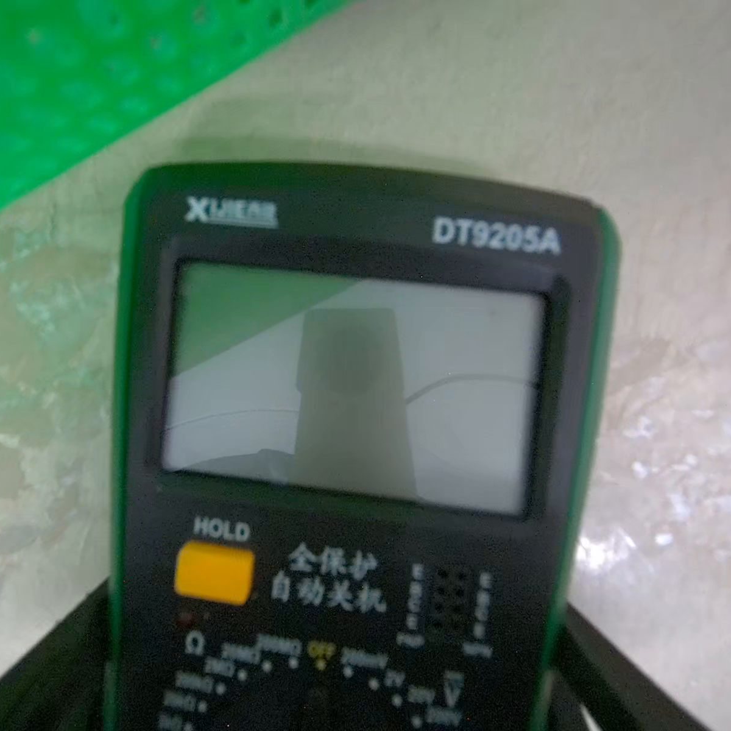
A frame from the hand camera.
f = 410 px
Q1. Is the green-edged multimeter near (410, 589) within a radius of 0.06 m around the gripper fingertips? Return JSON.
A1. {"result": true}

